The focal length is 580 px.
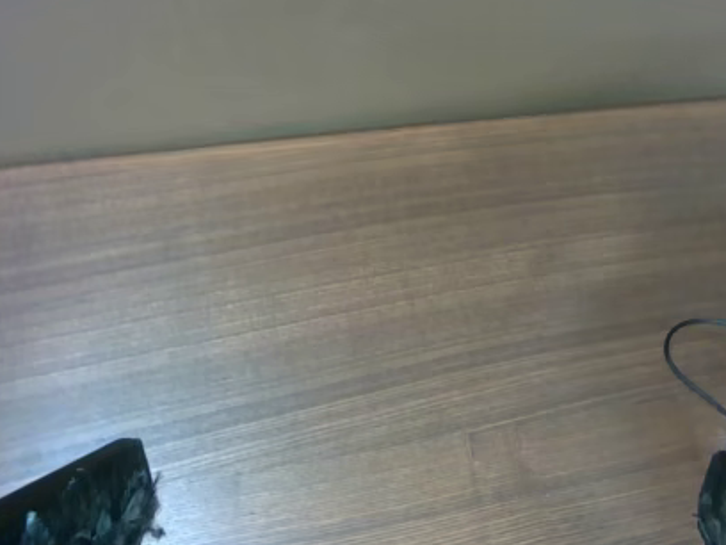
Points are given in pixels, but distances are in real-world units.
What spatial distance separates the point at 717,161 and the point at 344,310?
0.39 meters

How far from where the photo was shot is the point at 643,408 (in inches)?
16.64

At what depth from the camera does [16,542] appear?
71 millimetres

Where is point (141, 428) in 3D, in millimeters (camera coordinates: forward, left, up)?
(429, 155, -110)

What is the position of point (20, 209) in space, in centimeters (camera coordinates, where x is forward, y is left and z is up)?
(50.8, 27.8, 5.2)

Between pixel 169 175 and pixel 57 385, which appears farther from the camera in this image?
pixel 169 175

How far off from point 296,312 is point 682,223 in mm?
350

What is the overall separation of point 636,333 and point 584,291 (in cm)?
5.4

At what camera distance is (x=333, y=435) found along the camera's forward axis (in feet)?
1.39

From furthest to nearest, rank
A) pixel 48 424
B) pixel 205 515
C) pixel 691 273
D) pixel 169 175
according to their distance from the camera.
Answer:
pixel 169 175 → pixel 691 273 → pixel 48 424 → pixel 205 515

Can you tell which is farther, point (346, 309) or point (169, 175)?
point (169, 175)

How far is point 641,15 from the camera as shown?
1.496 ft

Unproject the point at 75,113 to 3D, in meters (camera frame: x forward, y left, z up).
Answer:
(0.488, 0.227, 0.127)

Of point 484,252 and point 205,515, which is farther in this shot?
point 484,252

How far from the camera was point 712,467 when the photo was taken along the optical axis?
88 mm

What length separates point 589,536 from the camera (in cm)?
38.6

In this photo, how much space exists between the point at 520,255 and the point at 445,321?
90 millimetres

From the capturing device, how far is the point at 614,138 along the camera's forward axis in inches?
20.99

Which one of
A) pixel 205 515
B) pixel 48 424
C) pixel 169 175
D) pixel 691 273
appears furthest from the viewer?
pixel 169 175

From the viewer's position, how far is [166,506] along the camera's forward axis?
407mm

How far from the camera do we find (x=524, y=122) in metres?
0.54

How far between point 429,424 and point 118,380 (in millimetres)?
230

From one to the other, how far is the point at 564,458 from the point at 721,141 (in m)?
0.36
